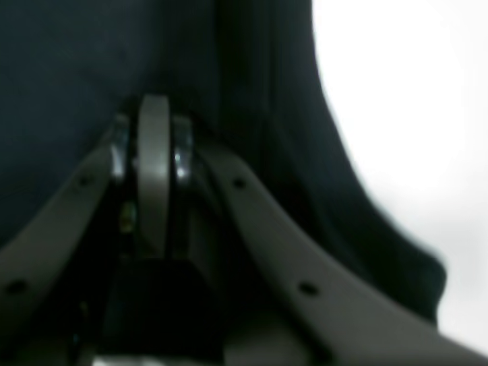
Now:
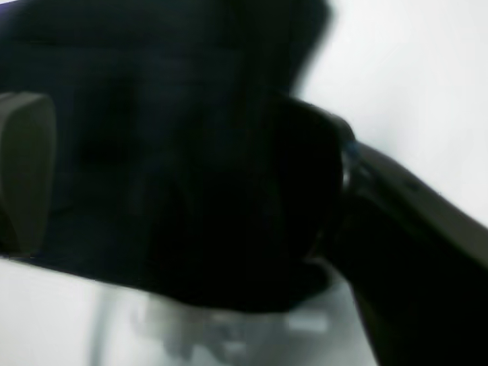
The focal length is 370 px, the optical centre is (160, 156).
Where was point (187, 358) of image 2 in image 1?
out of view
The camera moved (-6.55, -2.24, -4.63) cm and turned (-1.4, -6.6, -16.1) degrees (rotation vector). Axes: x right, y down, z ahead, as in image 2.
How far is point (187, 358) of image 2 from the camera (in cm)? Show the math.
Same point in image 1: out of view, so can't triangulate
Depth: about 22.7 cm
